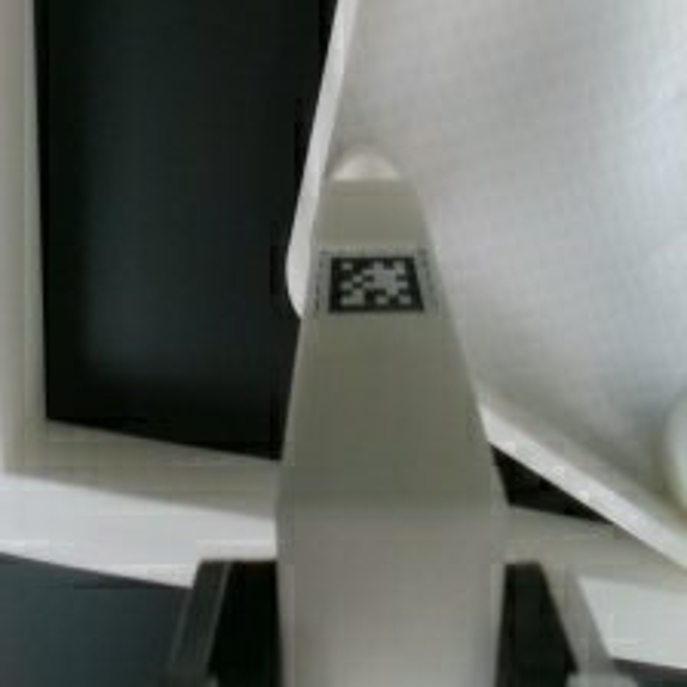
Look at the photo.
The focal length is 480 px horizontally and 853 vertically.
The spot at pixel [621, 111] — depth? roughly 19.9cm
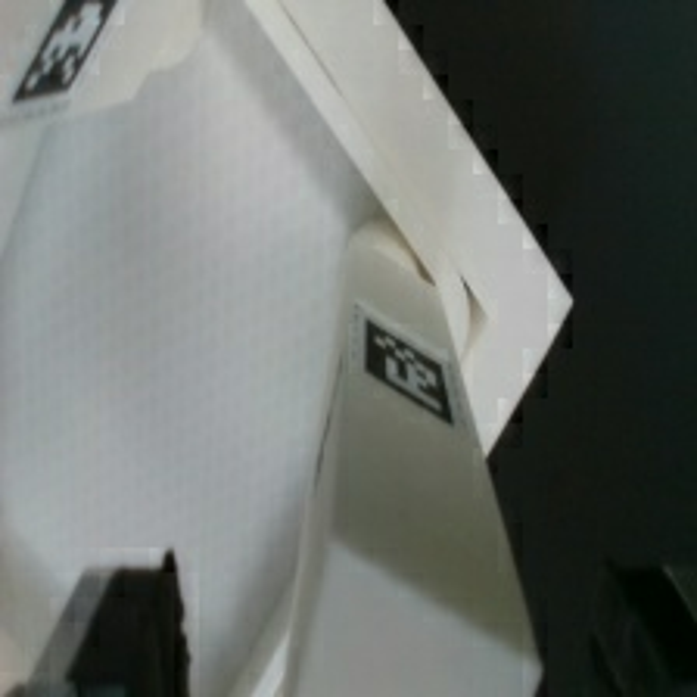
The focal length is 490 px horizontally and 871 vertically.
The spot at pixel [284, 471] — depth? roughly 21.3cm
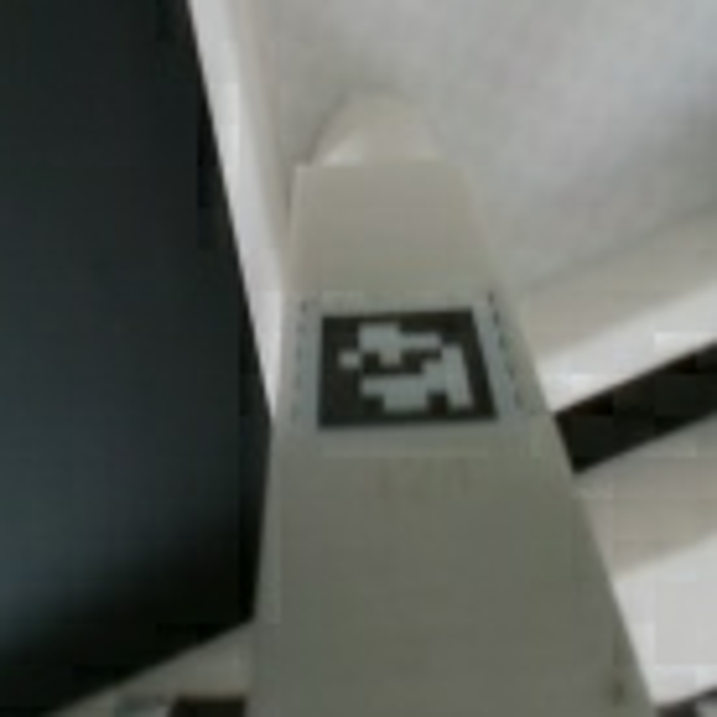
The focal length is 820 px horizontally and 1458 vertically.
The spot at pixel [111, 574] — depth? roughly 20.6cm
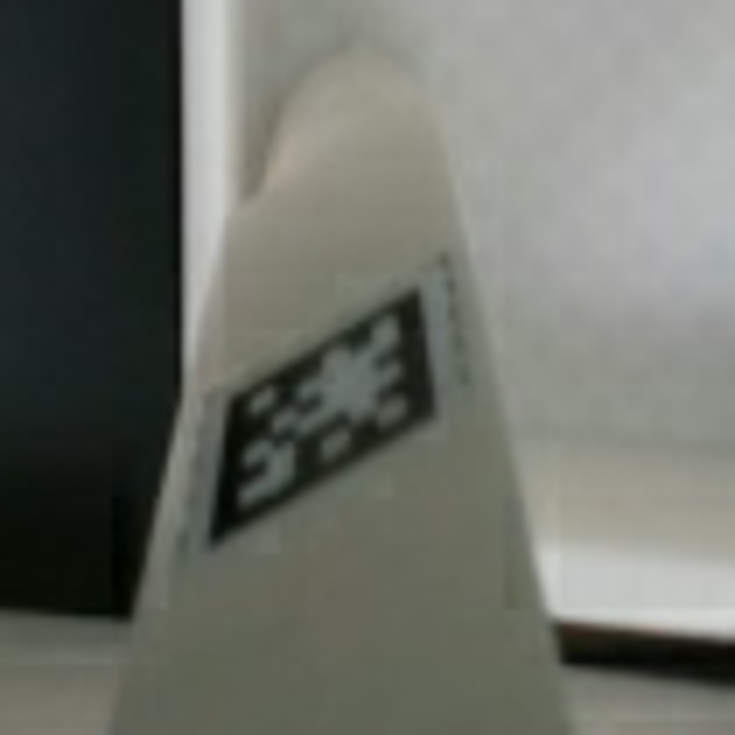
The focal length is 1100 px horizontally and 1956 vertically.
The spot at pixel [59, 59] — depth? roughly 18.0cm
